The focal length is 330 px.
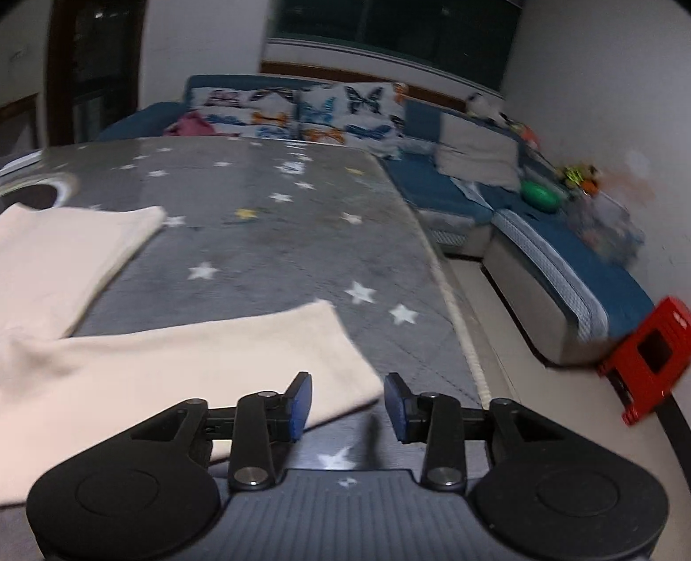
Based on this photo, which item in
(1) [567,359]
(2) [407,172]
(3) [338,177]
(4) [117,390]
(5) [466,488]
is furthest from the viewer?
(2) [407,172]

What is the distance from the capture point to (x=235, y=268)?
0.259m

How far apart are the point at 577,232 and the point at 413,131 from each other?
1.141 m

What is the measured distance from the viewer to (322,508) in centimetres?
4.4

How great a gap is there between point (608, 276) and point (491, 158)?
3.491ft

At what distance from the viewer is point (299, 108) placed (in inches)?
64.95

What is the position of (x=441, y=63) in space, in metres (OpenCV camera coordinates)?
(0.818, -1.893, 2.308)

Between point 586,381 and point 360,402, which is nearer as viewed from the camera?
point 360,402

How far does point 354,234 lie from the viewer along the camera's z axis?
13.28 inches

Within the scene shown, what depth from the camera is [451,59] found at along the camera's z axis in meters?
2.283

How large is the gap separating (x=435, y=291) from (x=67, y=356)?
11.45 inches

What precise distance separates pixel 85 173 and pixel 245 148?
0.929ft

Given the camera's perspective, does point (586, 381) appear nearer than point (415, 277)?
No

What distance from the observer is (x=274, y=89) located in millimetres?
1586

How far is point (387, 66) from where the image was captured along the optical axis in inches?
82.54

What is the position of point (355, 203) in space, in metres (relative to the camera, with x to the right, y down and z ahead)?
(0.012, -0.095, 0.400)

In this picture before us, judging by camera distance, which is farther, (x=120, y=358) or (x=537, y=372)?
(x=537, y=372)

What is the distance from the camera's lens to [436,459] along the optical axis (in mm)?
58

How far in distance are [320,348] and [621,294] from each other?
1524 millimetres

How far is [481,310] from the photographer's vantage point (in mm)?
1383

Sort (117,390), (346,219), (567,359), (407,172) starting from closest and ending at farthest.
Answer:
(117,390)
(346,219)
(567,359)
(407,172)

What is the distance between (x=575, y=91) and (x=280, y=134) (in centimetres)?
204.1

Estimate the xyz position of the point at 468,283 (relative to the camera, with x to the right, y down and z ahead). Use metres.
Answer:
(0.598, 0.010, 1.525)
